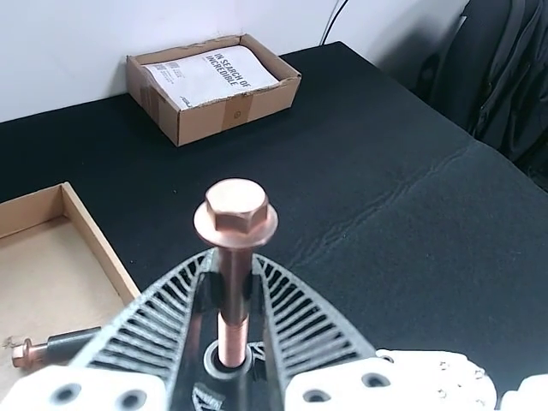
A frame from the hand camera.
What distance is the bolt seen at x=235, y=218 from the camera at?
0.107 meters.
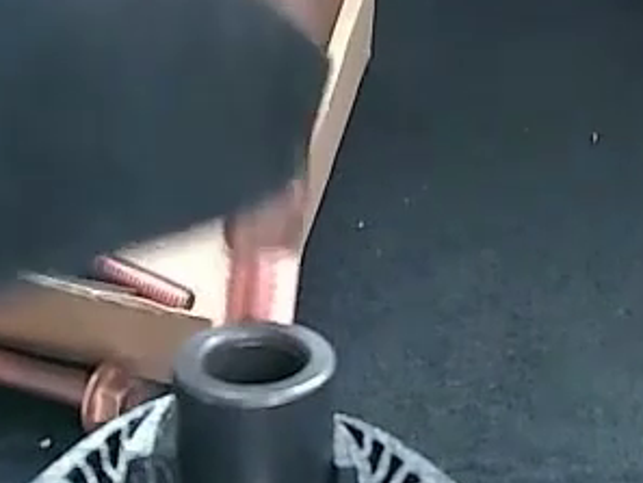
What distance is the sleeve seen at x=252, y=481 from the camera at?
0.114 meters.
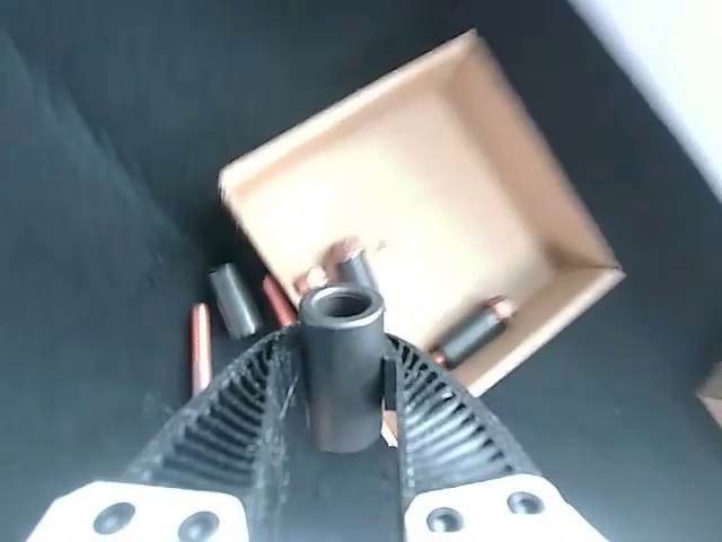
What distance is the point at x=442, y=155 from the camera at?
0.310 meters.
